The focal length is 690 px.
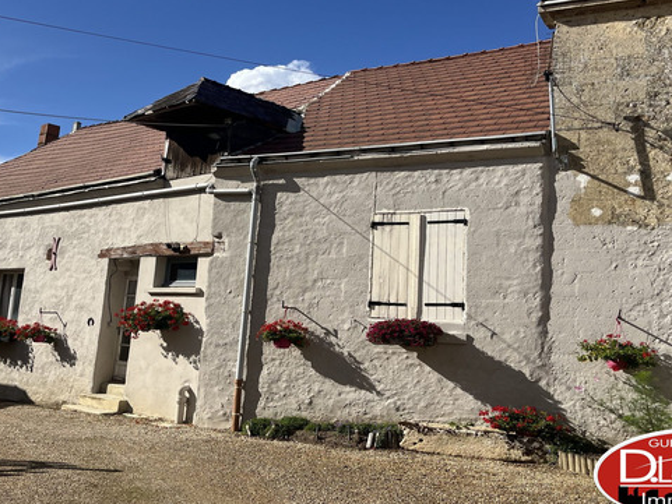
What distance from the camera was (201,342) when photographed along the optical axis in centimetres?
922

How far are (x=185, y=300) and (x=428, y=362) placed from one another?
3.60 meters

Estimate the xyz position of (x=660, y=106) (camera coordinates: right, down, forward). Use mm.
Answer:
(3524, -1588, 7786)

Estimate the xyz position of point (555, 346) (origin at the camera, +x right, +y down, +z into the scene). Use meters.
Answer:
(2.33, 1.01, 7.59)

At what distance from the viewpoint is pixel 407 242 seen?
8.38 m

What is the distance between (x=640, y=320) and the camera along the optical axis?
736 cm

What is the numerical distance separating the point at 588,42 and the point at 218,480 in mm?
6380

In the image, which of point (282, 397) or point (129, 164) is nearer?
point (282, 397)

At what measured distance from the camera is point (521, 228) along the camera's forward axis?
25.8ft

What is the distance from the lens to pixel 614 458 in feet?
15.3

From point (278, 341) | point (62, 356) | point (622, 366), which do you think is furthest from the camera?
point (62, 356)

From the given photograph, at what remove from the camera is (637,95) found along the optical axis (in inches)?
311

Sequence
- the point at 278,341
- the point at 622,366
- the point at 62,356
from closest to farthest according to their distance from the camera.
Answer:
the point at 622,366, the point at 278,341, the point at 62,356

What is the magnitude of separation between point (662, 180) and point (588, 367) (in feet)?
7.00

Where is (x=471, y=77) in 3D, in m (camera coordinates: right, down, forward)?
(1.98, -2.57, 10.30)

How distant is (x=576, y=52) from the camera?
327 inches

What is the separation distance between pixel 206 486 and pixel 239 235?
4091 millimetres

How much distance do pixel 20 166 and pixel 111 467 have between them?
9.94m

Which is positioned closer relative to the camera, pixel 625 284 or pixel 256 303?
pixel 625 284

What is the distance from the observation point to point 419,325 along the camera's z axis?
7.76m

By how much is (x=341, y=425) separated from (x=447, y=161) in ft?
11.0

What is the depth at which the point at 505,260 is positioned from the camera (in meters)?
7.88

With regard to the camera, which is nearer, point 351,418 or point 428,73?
point 351,418
